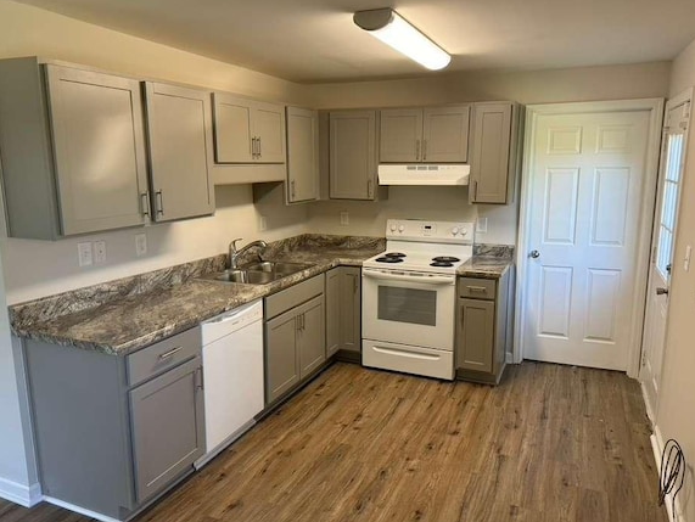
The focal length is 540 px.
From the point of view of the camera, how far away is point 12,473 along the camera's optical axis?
2649mm

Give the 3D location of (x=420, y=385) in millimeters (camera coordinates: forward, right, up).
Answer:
(4071, 555, -945)

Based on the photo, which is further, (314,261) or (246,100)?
(314,261)

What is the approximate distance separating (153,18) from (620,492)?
332 cm

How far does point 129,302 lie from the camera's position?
2.96 m

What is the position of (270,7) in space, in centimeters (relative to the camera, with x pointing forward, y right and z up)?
(242, -34, 113)

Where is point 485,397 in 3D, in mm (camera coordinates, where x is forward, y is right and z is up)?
(3850, 989, -981)

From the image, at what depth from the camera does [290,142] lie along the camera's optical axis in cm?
407

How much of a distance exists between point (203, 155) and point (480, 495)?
238 centimetres

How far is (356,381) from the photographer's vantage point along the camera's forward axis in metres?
4.13

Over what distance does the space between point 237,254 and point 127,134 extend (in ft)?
4.96

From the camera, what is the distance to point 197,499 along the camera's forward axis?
2.68m

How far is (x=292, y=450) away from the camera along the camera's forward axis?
3.14 metres

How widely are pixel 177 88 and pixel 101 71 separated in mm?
488

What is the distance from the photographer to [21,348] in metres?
2.52

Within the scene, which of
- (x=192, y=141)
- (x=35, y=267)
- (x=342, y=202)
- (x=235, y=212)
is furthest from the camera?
(x=342, y=202)

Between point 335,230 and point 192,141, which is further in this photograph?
point 335,230

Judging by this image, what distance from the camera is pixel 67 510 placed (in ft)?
8.47

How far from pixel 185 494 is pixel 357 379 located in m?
1.74

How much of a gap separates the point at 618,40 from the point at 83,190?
3008 mm

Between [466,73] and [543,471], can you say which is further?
[466,73]

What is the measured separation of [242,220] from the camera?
4127mm

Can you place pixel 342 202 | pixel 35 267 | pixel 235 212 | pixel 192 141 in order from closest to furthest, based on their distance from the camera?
1. pixel 35 267
2. pixel 192 141
3. pixel 235 212
4. pixel 342 202
